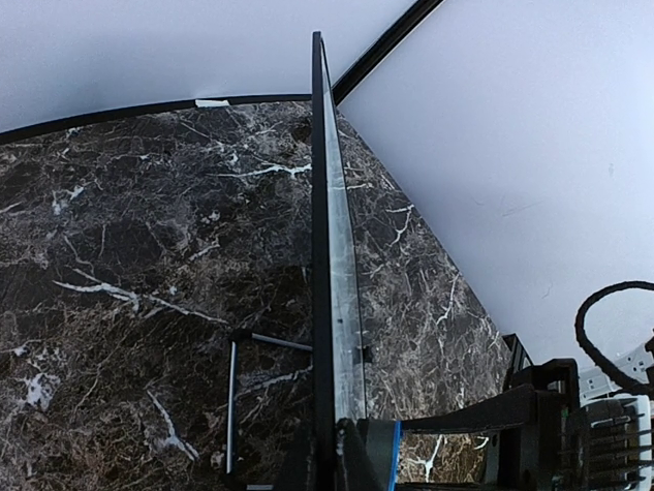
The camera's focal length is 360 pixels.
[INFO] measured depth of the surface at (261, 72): 21.4 inches
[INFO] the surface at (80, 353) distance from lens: 9.0 inches
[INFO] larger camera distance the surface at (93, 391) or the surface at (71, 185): The surface at (71, 185)
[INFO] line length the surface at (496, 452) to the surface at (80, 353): 12.2 inches
